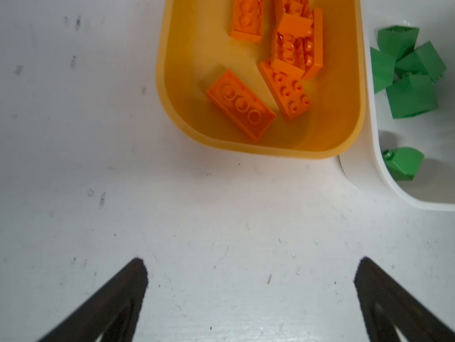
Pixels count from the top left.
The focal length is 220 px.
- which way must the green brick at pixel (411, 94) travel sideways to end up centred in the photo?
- Left.
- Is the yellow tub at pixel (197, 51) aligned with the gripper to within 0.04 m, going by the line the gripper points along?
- No.
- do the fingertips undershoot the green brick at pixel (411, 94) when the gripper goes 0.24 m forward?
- No.
